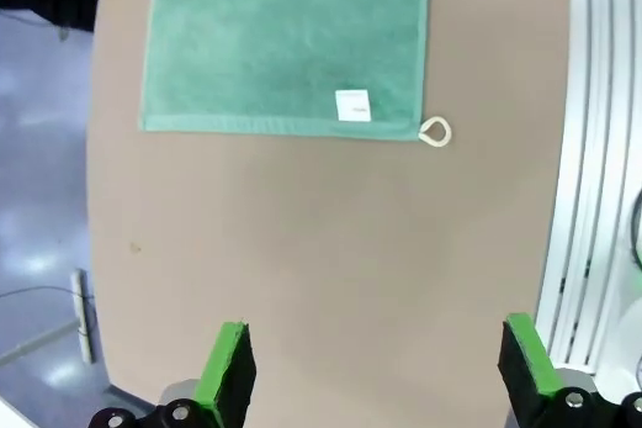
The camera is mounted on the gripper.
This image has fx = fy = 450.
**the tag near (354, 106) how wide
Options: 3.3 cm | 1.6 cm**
3.3 cm

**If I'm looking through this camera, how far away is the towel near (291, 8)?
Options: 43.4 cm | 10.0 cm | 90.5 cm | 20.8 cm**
43.4 cm

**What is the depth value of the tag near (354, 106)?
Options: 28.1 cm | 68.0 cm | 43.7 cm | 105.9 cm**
43.7 cm

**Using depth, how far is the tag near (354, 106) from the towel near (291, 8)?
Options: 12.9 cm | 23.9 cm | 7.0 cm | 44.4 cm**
12.9 cm

